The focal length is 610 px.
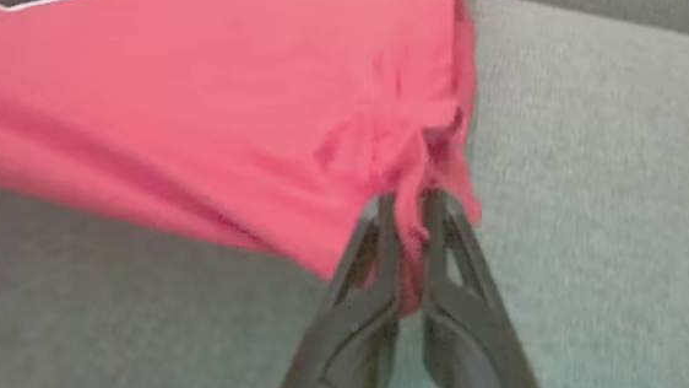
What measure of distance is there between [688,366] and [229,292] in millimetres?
132

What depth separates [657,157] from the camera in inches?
8.21

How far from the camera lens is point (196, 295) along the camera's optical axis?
0.18 m

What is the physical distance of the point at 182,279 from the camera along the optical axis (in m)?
0.18

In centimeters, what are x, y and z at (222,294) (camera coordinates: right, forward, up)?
(-3.4, 17.8, -2.8)

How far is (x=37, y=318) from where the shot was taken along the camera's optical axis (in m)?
0.18

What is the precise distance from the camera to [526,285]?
178 mm

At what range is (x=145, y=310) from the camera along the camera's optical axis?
0.18 metres

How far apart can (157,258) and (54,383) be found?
0.135 feet

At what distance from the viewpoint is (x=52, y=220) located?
0.19 m

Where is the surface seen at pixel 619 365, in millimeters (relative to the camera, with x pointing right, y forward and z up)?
(77, 164, -48)

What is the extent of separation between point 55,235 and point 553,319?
0.492 ft

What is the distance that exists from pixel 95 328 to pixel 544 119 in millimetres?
163

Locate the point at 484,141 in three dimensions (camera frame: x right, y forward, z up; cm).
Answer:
(5.0, 21.1, 1.9)

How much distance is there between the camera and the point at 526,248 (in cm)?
18.6

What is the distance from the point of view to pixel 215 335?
171 mm
